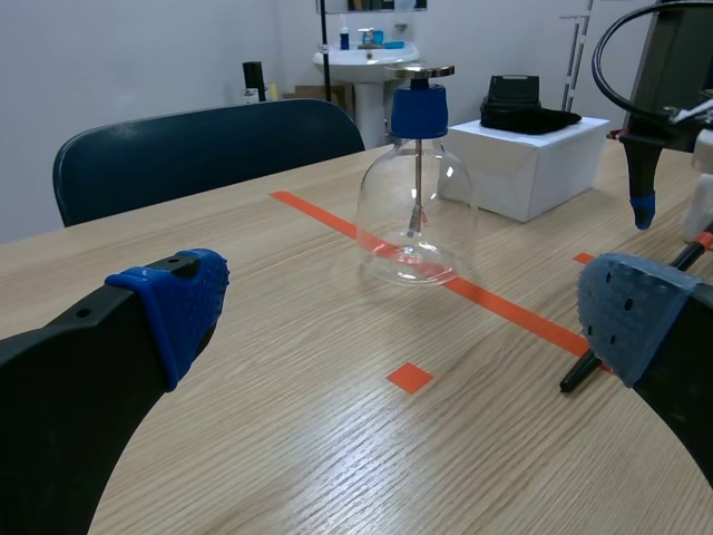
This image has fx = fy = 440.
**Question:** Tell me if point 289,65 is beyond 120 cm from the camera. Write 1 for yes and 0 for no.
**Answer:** 1

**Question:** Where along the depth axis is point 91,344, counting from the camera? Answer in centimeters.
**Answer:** Roughly 7.0 cm from the viewpoint.

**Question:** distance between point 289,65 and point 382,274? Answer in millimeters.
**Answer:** I'd say 2393 mm.

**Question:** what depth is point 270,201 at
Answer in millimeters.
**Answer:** Somewhere near 497 mm.

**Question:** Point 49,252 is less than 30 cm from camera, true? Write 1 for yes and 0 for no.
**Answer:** 0

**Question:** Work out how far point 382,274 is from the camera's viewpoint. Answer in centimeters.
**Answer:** The camera is 34.1 cm from point 382,274.

